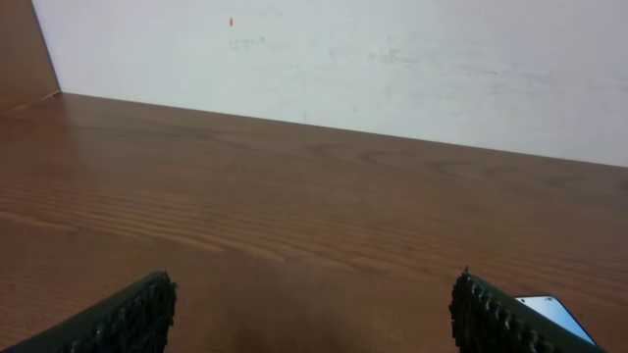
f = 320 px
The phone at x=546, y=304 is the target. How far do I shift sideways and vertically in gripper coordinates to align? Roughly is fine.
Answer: Right: 215 mm; down: 165 mm.
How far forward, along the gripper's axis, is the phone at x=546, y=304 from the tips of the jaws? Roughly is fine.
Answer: Approx. 142 mm.
